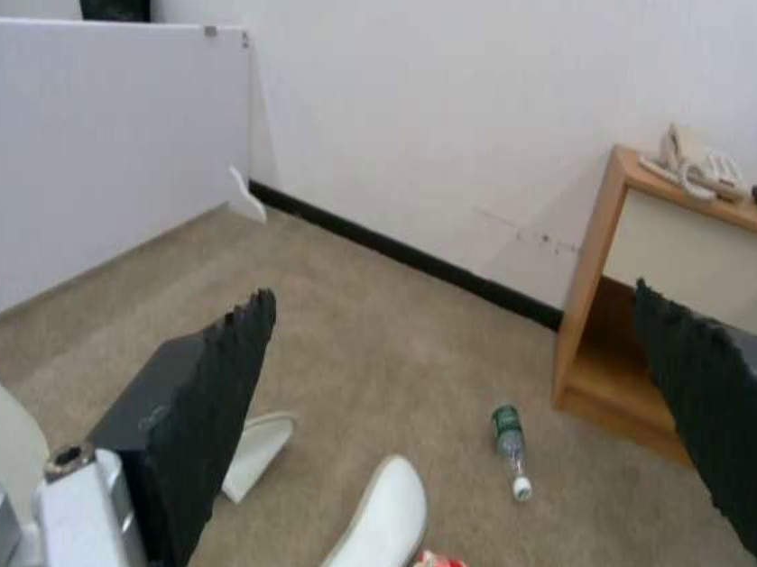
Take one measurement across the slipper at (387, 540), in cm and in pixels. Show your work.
Physical size ≈ 10.8 cm
Edge pixels: (351, 519), (414, 556)
Size in the image = √((414 − 351)² + (556 − 519)²) = 73 px
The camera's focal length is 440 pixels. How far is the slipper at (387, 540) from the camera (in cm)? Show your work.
Distance from the camera = focal length × physical size / size in the image = 440 × 10.8 / 73 = 65.1 cm
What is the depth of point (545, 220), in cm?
123.8
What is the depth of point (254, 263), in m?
1.228
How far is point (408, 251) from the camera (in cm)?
140.1
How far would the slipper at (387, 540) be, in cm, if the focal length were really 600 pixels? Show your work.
Distance from the camera = focal length × physical size / size in the image = 600 × 10.8 / 73 = 88.8 cm
